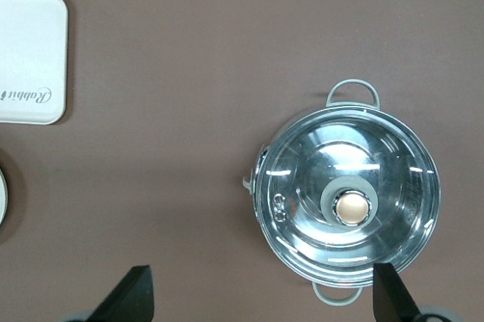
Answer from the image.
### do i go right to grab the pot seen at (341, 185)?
yes

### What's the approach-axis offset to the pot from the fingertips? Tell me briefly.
The pot is 28.7 centimetres ahead.

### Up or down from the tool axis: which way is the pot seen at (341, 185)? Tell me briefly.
Shift down.

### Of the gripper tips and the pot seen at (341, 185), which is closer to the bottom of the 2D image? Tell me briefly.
The gripper tips are closer to the bottom edge than the pot seen at (341, 185).

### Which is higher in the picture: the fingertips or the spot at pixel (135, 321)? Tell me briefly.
In the picture, the fingertips appear higher than the spot at pixel (135, 321).

